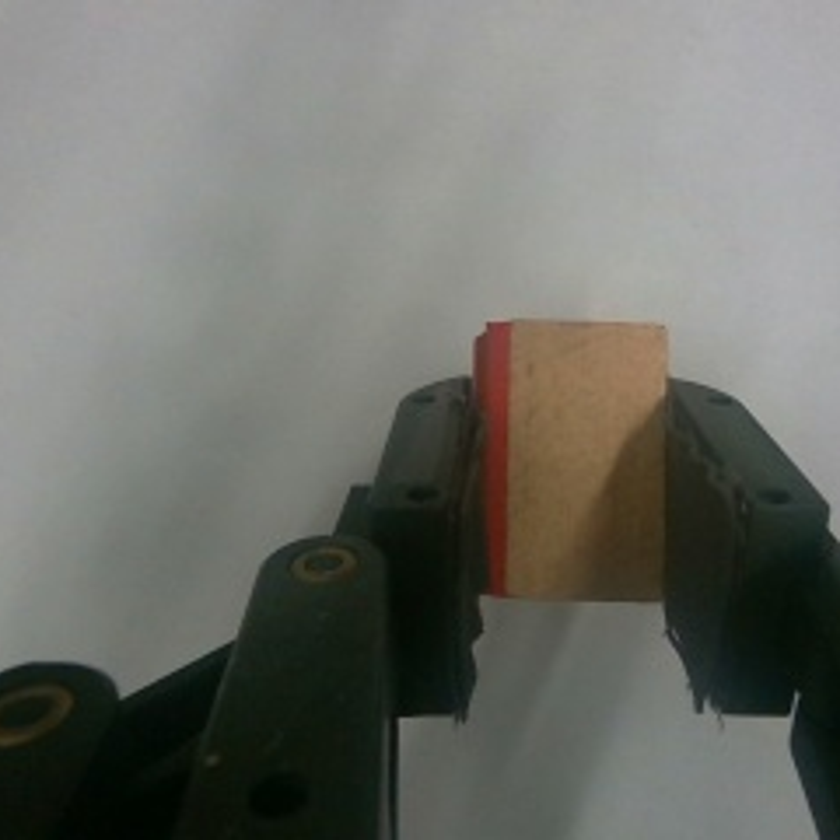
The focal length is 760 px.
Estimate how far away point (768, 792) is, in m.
0.126
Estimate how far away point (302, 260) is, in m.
0.143
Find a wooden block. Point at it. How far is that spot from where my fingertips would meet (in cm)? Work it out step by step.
Where the fingertips would meet: at (562, 464), depth ≈ 11.2 cm
Wooden block: at (572, 376), depth ≈ 9.0 cm
Ahead = object depth - fingertip depth = 9.0 - 11.2 = -2.2 cm
Right of the fingertips ≈ -0.1 cm
Down from the fingertips ≈ -1.2 cm
Straight-line distance = √(ahead² + right² + down²) = √((-2.2)² + (-0.1)² + (-1.2)²) = 2.5 cm
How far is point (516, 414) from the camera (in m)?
0.090
